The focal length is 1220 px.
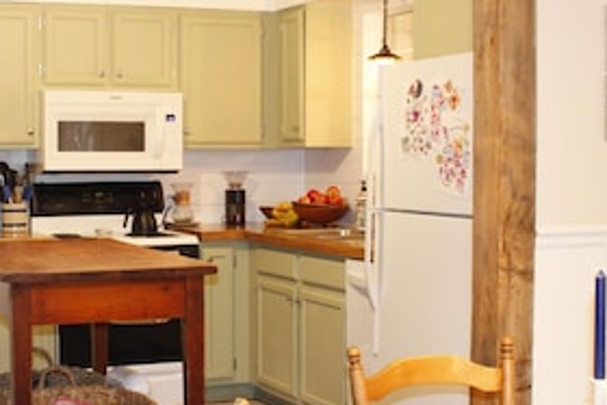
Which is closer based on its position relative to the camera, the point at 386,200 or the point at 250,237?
the point at 386,200

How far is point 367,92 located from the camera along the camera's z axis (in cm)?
640

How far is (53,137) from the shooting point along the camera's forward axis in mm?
5944

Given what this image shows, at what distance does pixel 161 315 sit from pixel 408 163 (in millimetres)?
1221

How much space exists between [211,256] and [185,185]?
0.67 metres

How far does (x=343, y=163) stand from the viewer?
21.7 ft

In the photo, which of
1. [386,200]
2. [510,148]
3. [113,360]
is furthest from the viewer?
[113,360]

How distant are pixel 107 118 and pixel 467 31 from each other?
2150 millimetres

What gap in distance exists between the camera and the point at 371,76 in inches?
251

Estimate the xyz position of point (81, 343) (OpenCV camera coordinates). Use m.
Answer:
(-1.05, 0.67, 5.68)

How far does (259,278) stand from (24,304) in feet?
8.60

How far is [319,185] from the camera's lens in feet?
22.2

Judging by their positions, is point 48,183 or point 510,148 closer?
point 510,148

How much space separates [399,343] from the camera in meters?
4.63

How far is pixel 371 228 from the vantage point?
15.7ft

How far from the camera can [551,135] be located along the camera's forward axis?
159 inches

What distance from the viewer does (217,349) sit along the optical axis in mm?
6219

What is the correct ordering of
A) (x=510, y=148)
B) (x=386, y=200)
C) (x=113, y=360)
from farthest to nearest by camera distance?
(x=113, y=360) → (x=386, y=200) → (x=510, y=148)

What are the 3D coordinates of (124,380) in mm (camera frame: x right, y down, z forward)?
(-638, 635, 4299)

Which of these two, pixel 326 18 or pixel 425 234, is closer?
pixel 425 234

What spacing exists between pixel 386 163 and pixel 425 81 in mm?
405

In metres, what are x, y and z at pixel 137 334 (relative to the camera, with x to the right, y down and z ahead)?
(-0.81, 0.65, 5.88)

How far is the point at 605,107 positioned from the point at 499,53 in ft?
1.58
